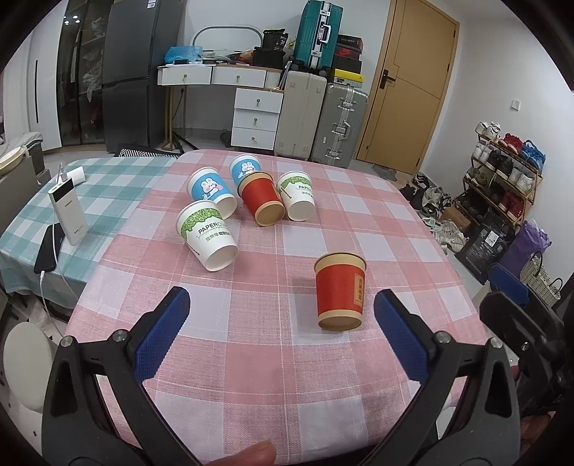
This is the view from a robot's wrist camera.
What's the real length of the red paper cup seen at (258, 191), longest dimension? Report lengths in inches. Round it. 4in.
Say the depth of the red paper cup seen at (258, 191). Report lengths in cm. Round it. 39cm.
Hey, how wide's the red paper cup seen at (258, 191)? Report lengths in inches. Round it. 2in.
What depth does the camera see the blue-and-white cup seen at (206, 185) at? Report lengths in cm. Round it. 37cm.
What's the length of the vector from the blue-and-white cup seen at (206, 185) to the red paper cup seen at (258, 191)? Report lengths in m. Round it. 0.09m.
